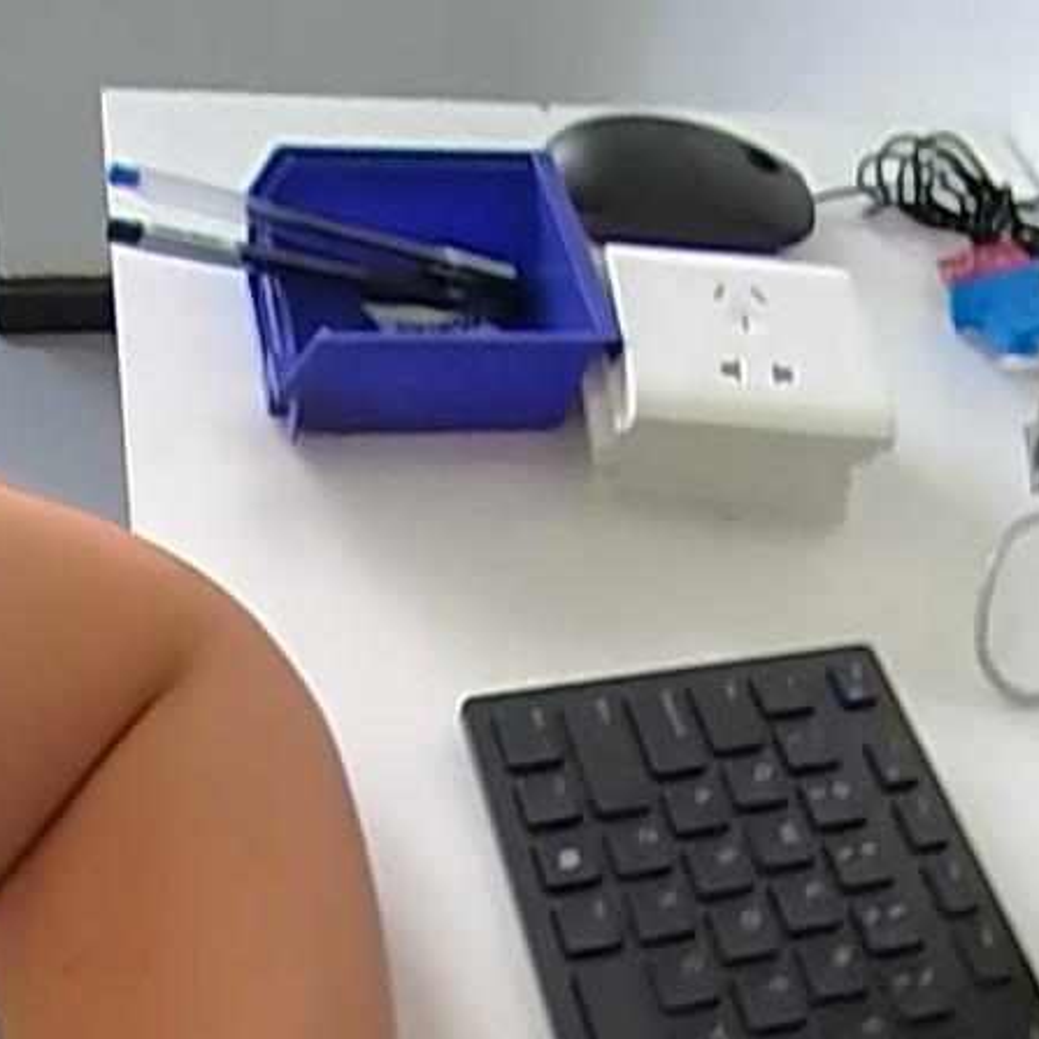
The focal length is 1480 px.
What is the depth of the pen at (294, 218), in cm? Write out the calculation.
Edge pixels: (108, 175), (517, 276)
Actual size across the view ≈ 14.6 cm
Size in pixels = √((517 - 108)² + (276 - 175)²) = 421 px
Distance from the camera = focal length × actual size / size in pixels = 1480 × 14.6 / 421 = 51.3 cm
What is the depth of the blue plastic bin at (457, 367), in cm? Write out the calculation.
Edge pixels: (248, 289), (606, 289)
Actual size across the view ≈ 12.3 cm
Size in pixels = 606 - 248 = 358 px
Distance from the camera = focal length × actual size / size in pixels = 1480 × 12.3 / 358 = 50.8 cm
